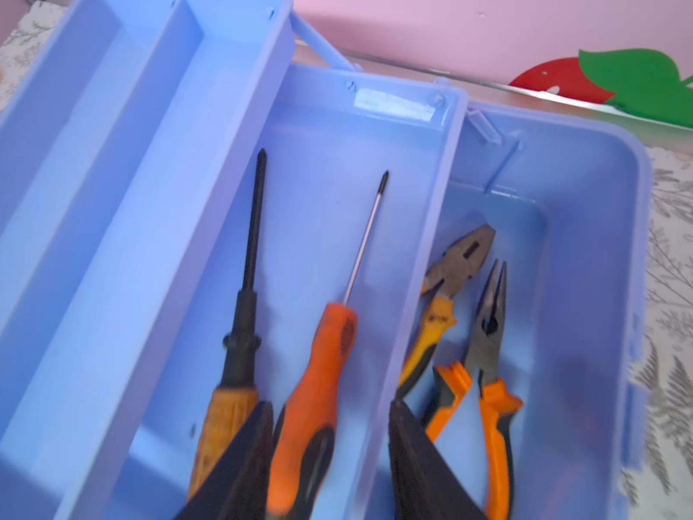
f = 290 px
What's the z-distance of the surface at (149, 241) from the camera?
About 4.9 inches.
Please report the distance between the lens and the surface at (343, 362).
About 5.1 inches.
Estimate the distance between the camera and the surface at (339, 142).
About 6.6 inches.
